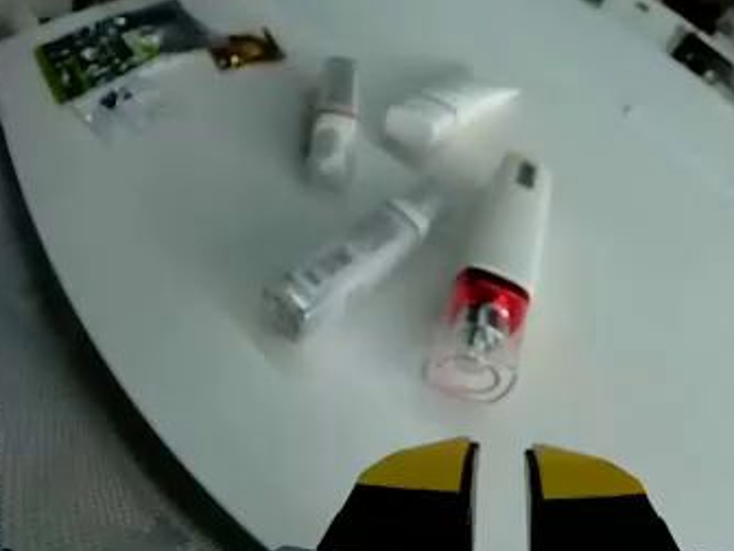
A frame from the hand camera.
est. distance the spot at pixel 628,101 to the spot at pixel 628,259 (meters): 0.35
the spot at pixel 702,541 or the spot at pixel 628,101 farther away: spot at pixel 628,101
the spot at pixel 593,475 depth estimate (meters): 0.08
